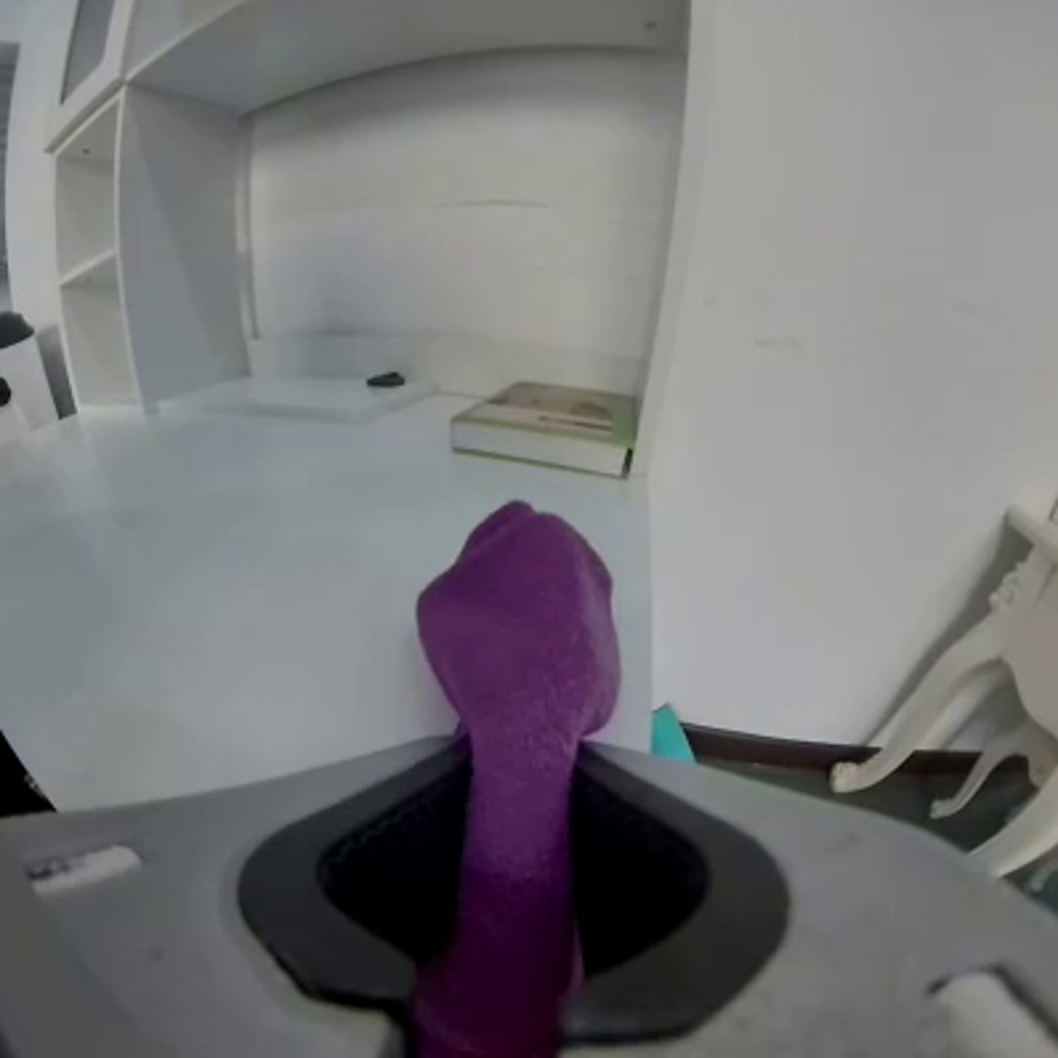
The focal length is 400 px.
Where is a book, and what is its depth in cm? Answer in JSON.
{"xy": [554, 426], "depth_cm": 33.9}
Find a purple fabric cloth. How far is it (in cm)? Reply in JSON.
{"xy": [517, 628], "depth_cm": 10.2}
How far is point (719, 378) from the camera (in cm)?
49.7
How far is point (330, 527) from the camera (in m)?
0.23
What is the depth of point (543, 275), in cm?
48.0
